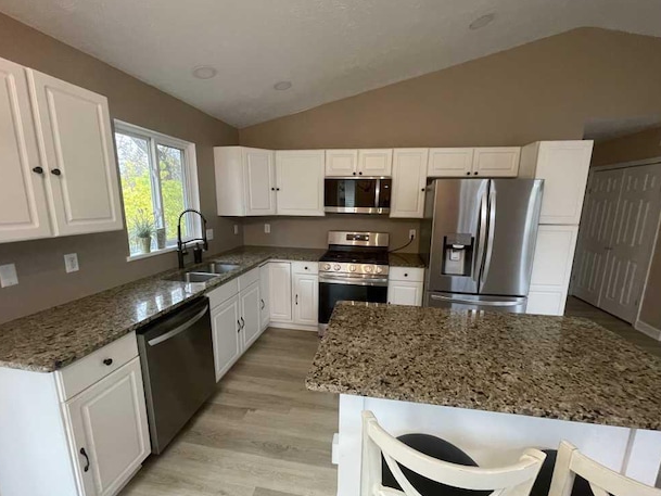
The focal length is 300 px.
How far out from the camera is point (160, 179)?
2.62m

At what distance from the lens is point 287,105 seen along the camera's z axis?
11.3 feet

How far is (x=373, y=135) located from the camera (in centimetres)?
357

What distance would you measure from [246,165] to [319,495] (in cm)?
298

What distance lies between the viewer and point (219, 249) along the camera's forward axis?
3509 mm

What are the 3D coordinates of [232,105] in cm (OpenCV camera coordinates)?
(-101, -147, 311)

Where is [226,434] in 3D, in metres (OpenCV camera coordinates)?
(-0.69, 1.24, 1.96)

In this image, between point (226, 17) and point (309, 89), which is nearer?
point (226, 17)

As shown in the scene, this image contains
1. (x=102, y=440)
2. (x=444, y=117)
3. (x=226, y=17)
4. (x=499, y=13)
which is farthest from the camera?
(x=444, y=117)

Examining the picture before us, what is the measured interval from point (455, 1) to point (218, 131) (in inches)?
99.9

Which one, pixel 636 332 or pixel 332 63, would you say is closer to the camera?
pixel 332 63

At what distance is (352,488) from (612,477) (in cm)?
97

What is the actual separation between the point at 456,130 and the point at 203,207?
9.63ft

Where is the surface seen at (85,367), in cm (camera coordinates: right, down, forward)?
(-105, 51, 128)

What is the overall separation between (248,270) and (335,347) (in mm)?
1812

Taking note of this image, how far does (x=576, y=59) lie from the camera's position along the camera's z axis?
3071 millimetres

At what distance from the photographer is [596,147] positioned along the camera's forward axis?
4.48 meters

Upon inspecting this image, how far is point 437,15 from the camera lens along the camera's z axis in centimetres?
224

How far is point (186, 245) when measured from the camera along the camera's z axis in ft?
9.29

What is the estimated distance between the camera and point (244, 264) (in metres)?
2.90

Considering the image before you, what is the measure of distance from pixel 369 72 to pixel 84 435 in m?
3.41

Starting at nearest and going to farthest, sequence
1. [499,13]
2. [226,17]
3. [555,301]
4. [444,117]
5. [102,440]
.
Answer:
[102,440] < [226,17] < [499,13] < [555,301] < [444,117]

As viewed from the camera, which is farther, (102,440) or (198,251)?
(198,251)
